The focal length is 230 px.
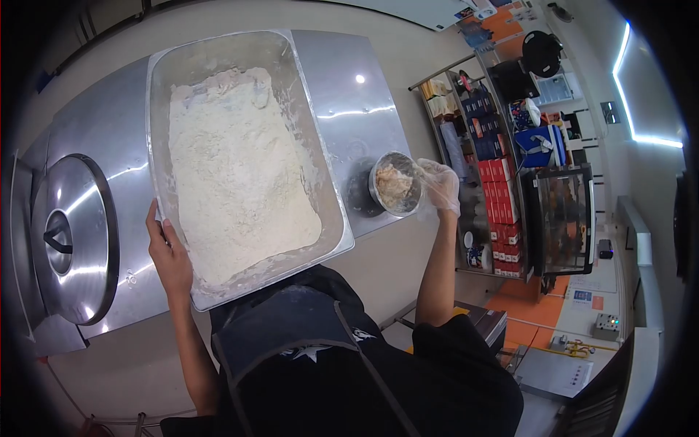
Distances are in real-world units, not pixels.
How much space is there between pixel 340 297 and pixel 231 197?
307 mm

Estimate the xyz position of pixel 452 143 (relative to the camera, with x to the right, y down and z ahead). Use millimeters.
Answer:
(934, -749, 1791)

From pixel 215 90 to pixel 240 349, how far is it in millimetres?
547

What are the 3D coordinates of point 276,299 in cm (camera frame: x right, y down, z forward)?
(-11.7, 11.7, 33.3)

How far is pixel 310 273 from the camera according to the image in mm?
447

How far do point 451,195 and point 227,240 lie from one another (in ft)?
1.509

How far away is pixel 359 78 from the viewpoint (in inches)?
23.58

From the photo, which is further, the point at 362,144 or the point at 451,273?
the point at 362,144

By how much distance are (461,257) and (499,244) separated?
46.4 cm

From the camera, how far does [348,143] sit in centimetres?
59.1

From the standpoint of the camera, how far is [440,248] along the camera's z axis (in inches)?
16.67

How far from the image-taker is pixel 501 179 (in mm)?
1441

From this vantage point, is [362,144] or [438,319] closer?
[438,319]

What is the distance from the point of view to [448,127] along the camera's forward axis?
70.02 inches

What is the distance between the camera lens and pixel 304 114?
40.4cm

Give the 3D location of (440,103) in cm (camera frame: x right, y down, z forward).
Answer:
(81.7, -110.9, 169.2)

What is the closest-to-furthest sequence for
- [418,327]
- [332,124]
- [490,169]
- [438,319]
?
[418,327]
[438,319]
[332,124]
[490,169]

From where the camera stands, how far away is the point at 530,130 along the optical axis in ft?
3.990

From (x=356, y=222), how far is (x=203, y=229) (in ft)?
1.312

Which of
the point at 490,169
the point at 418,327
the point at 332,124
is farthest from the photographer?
the point at 490,169

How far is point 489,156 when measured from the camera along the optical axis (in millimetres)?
1484

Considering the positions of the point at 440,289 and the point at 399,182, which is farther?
the point at 399,182

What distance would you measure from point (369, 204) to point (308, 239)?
0.731 ft
